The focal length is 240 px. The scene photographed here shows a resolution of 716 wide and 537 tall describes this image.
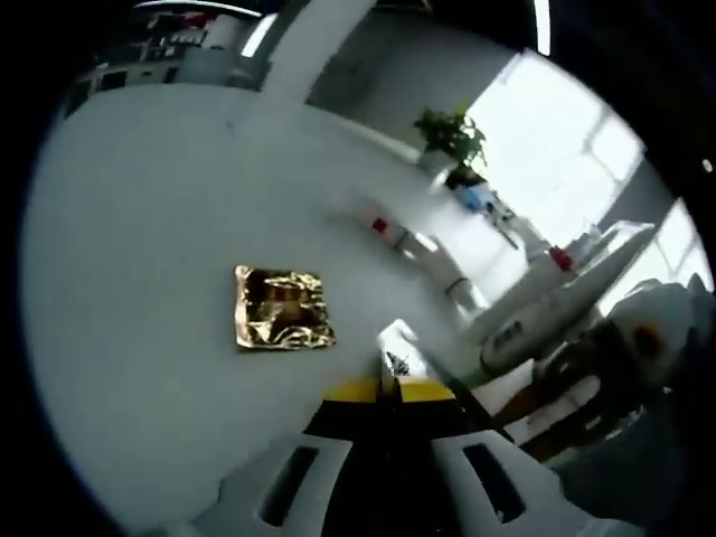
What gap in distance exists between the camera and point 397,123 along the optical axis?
2279 millimetres

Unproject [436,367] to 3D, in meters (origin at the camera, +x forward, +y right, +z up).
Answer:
(0.177, 0.045, -0.074)

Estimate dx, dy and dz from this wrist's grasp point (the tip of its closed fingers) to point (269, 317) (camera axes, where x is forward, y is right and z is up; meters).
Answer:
(0.006, -0.065, 0.025)

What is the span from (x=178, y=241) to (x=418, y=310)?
212 millimetres

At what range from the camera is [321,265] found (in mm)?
190

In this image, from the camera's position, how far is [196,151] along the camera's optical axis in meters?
0.20

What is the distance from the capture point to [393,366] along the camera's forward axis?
0.15m

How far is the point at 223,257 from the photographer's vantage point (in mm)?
138

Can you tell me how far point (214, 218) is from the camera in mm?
155

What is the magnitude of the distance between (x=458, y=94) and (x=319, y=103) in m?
1.78

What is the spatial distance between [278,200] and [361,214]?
0.10 metres

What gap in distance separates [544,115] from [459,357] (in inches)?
104.24

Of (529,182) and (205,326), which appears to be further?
(529,182)

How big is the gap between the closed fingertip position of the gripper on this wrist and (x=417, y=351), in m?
0.06

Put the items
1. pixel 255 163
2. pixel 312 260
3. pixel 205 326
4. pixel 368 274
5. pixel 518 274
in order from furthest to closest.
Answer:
pixel 518 274 > pixel 255 163 > pixel 368 274 > pixel 312 260 > pixel 205 326

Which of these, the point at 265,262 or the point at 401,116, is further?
the point at 401,116

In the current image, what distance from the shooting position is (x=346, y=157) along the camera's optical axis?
0.46 meters

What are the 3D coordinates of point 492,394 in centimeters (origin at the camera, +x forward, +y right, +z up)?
(18.8, 10.6, -11.3)

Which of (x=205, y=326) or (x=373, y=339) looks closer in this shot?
(x=205, y=326)

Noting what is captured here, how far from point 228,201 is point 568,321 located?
281mm

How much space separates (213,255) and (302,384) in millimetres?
105

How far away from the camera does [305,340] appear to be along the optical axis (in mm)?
134

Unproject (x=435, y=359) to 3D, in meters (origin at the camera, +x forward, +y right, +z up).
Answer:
(0.184, 0.045, -0.069)

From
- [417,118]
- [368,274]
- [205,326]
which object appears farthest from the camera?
[417,118]

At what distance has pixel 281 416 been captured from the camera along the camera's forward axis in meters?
0.10

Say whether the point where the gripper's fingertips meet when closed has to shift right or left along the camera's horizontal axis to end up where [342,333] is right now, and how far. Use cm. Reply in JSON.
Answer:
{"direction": "left", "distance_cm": 2.3}

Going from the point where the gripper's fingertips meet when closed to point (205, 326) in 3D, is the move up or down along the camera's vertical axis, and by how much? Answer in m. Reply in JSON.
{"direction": "up", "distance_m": 0.023}
